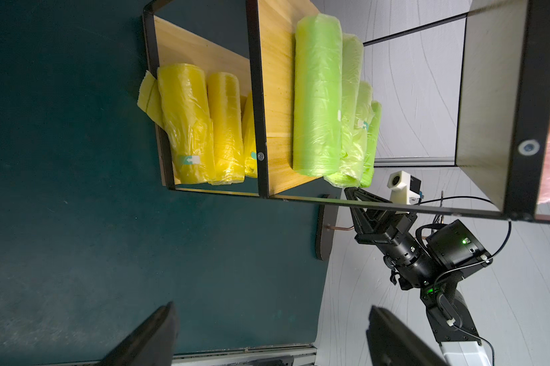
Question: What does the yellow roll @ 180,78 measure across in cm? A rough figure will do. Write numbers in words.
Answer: five centimetres

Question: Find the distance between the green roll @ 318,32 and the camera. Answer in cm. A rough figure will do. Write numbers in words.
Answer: twenty centimetres

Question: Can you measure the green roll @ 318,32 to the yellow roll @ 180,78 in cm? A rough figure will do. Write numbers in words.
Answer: fifteen centimetres

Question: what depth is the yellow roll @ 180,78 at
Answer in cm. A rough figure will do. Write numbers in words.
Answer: twenty-five centimetres

